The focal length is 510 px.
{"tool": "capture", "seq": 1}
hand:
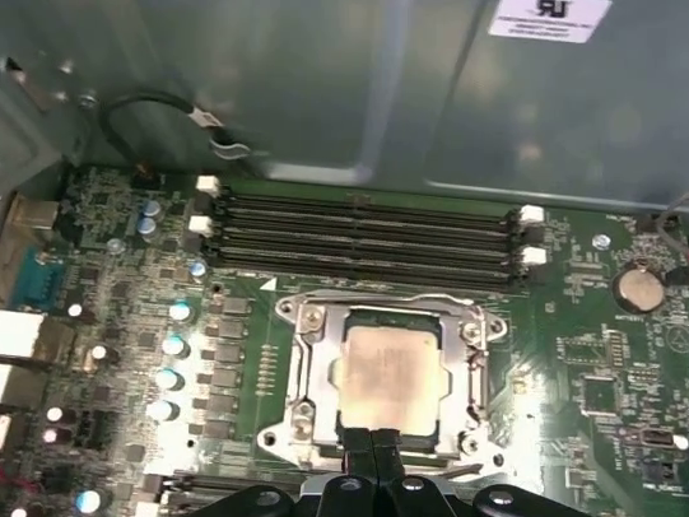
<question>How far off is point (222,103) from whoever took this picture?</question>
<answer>0.201 m</answer>
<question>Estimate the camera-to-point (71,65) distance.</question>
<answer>0.179 m</answer>
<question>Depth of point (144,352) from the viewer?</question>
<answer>0.216 m</answer>
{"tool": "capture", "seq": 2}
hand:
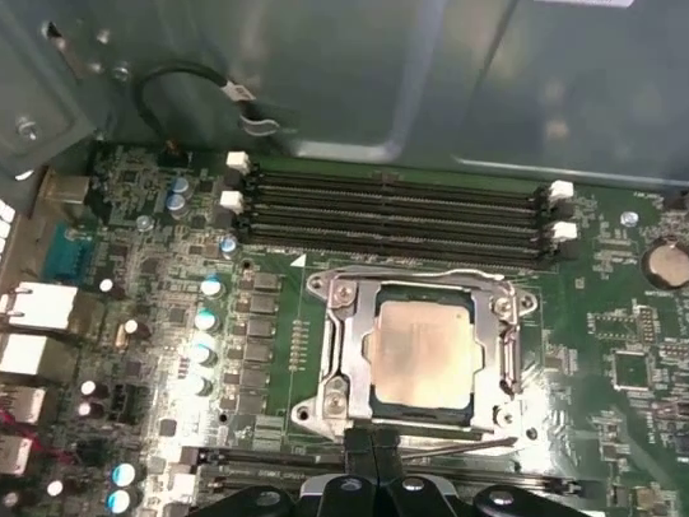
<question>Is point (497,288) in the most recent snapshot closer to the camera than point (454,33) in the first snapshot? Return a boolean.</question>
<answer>false</answer>
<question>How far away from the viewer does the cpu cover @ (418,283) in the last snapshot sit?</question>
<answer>0.221 m</answer>
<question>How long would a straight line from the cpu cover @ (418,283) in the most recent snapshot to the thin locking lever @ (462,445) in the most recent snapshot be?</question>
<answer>0.068 m</answer>
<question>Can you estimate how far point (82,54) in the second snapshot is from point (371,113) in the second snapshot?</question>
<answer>0.112 m</answer>
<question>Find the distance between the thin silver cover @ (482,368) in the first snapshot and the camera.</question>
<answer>0.215 m</answer>
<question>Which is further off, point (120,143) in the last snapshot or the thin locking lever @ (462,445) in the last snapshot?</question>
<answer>point (120,143) in the last snapshot</answer>
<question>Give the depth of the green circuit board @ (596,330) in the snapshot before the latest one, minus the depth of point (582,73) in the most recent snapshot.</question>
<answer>0.047 m</answer>
